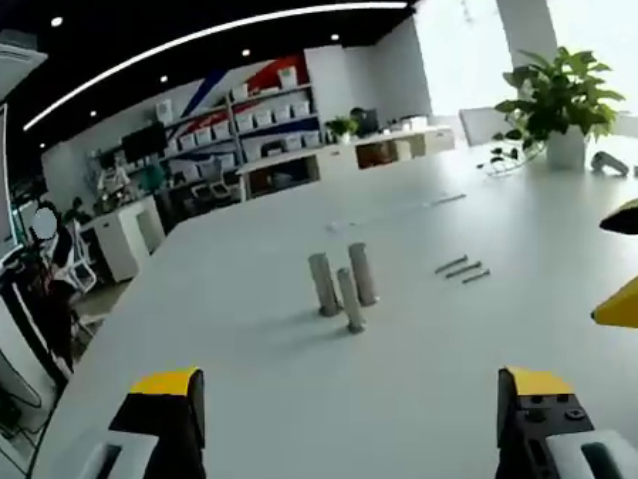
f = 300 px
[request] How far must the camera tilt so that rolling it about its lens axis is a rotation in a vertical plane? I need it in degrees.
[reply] about 20 degrees
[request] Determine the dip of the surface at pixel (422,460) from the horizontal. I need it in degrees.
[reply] about 0 degrees
